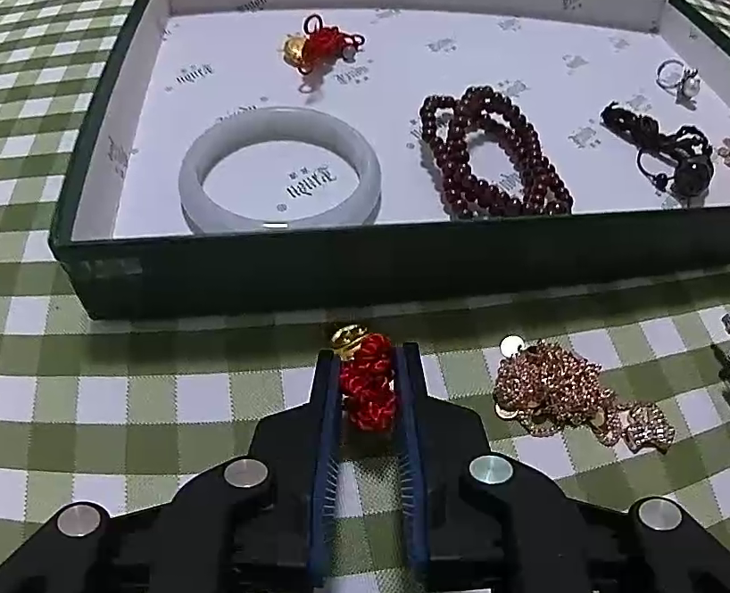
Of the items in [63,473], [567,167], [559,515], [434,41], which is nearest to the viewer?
[559,515]

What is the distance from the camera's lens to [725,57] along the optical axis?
255 mm

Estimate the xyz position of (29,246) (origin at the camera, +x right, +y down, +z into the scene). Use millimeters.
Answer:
(-114, -14, 162)

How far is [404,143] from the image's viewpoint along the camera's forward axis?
0.21m

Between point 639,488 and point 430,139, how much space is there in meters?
0.14

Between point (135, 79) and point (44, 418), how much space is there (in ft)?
0.46

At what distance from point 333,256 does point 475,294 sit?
5.2cm

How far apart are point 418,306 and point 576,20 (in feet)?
0.84

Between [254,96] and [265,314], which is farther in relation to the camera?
[254,96]

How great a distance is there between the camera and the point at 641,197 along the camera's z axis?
7.93 inches

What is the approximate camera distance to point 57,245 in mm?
119

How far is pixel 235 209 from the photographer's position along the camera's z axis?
178 mm

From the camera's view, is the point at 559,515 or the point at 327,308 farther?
the point at 327,308

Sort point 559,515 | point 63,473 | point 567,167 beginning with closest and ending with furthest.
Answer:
point 559,515
point 63,473
point 567,167

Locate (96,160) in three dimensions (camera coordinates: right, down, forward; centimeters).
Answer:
(-8.5, -4.1, 15.5)

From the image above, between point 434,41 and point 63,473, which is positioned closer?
point 63,473

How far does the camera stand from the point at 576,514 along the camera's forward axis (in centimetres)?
6.7

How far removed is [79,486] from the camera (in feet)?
0.39

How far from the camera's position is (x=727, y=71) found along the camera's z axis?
25.6 centimetres

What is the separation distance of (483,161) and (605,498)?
13.1cm

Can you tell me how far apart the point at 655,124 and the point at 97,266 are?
0.23 metres

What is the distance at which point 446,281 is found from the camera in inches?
6.14

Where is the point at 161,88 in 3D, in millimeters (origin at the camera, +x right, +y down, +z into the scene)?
(-90, -89, 216)
